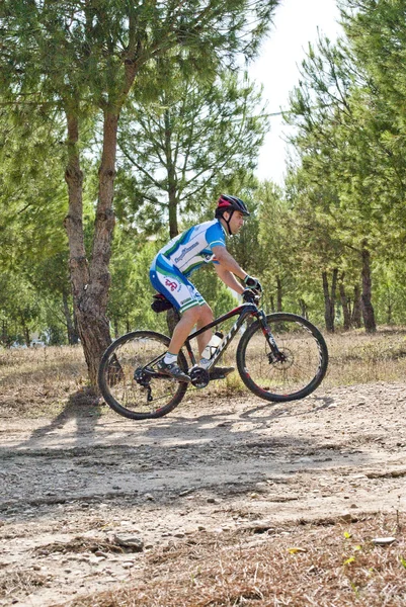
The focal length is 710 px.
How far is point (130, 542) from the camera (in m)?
3.043
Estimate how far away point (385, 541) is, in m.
2.752
